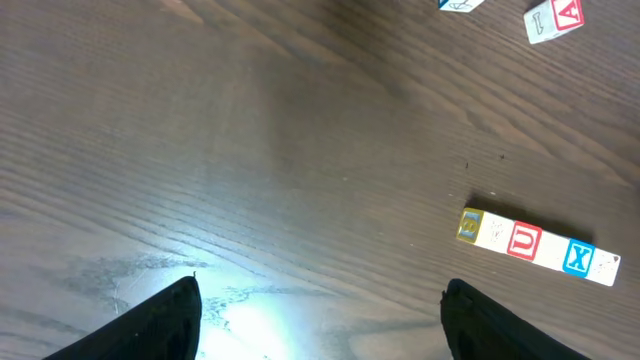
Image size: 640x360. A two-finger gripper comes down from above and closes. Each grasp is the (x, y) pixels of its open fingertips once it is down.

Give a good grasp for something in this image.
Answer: [[520, 270], [535, 218]]

